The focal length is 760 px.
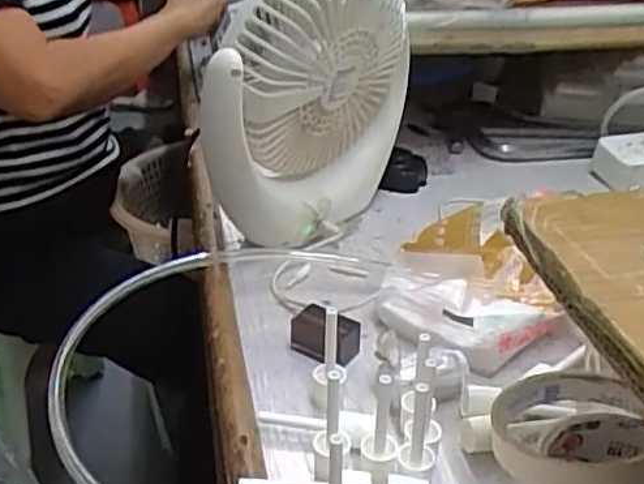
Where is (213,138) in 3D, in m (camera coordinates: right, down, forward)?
(-0.074, -0.070, 0.516)

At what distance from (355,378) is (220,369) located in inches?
3.19

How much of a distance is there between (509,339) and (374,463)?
0.126 meters

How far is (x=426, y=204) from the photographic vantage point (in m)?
0.679

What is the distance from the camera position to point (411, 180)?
0.687 metres

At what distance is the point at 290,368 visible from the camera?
1.549 ft

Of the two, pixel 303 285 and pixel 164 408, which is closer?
pixel 303 285

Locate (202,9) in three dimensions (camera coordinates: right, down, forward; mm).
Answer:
(-141, -274, 886)

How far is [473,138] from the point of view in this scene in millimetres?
776

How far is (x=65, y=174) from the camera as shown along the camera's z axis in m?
0.940

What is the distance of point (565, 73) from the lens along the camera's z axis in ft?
2.653

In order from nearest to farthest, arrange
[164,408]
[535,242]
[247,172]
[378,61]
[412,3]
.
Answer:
[535,242]
[247,172]
[378,61]
[412,3]
[164,408]

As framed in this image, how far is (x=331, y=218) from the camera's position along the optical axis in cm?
59.5

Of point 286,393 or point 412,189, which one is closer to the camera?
point 286,393

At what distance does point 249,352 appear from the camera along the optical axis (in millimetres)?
491

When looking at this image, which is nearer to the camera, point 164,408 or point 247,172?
point 247,172

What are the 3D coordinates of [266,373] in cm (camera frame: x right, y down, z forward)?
(-3.4, 8.0, 46.7)

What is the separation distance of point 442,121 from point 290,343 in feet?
1.281

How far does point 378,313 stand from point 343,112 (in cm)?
16.9

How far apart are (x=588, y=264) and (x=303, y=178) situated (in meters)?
0.318

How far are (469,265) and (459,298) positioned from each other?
0.064m

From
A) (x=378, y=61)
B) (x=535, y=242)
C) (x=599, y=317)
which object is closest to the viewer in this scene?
(x=599, y=317)

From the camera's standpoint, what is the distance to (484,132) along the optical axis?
2.589ft
